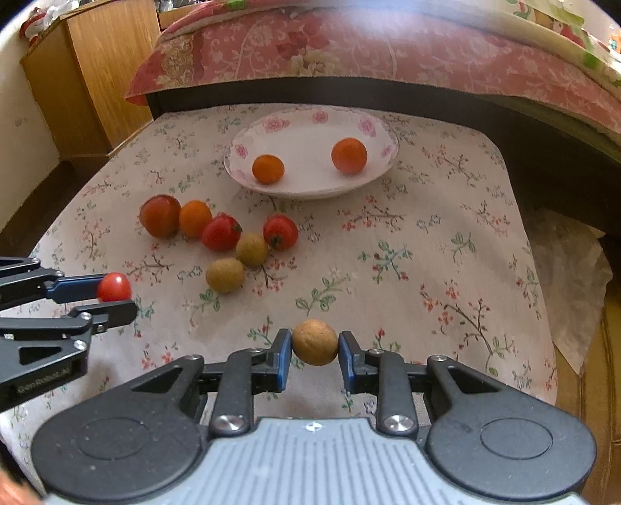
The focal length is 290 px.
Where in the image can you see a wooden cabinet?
(97, 69)

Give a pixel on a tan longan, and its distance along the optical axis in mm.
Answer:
(313,341), 133 mm

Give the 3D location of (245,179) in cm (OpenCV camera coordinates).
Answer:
(-6.7, -8.9, 27.0)

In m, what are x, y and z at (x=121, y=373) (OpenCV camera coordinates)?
(-0.151, 0.082, 0.181)

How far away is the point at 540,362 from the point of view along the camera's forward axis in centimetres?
15.9

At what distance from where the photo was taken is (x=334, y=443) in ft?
0.17

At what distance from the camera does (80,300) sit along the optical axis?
15.8 centimetres

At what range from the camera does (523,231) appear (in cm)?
22.9

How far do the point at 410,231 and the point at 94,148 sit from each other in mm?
1008

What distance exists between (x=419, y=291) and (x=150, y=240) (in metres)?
0.25

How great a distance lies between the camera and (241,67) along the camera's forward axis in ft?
1.22

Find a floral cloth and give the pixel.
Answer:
(427, 253)

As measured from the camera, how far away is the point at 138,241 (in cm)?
26.1

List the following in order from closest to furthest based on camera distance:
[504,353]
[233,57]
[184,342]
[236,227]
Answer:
[504,353]
[184,342]
[236,227]
[233,57]

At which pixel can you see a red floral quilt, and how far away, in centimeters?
(350, 47), 31.6 centimeters

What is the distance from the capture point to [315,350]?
13.3 centimetres

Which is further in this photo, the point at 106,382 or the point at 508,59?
the point at 508,59

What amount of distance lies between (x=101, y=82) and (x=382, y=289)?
3.100 feet

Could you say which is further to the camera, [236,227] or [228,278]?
[236,227]

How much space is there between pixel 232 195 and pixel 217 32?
0.33 metres

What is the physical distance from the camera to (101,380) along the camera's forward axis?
0.578 ft
